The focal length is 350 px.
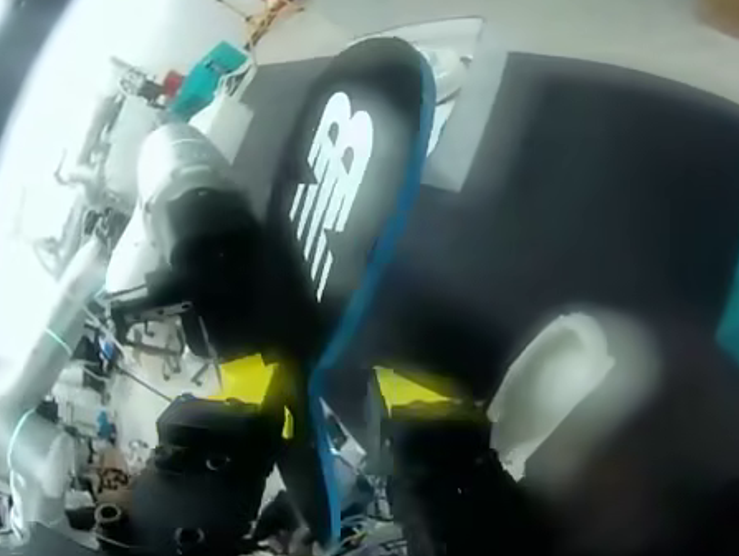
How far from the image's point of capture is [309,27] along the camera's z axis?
2.965 m

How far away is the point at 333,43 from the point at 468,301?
2.918 meters

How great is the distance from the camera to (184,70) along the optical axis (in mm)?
3263

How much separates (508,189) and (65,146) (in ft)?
13.802

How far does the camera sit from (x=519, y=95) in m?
0.474

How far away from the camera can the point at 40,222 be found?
8.362 feet

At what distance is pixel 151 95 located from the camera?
120.9 centimetres

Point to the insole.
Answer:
(341, 187)

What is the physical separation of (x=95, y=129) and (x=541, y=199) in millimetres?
1596

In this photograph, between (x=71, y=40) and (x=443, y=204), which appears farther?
(x=71, y=40)

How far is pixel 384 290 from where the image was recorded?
0.561 metres

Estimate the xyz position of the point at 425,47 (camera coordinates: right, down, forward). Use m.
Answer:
(0.114, -0.412, 0.528)

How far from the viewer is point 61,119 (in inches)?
95.35

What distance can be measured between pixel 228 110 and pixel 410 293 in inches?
38.64

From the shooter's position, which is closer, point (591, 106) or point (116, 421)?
point (591, 106)

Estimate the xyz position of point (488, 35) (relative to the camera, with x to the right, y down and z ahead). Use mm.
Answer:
(209, -385, 447)

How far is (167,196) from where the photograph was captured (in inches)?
8.83

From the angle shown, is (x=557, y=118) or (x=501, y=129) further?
(x=501, y=129)
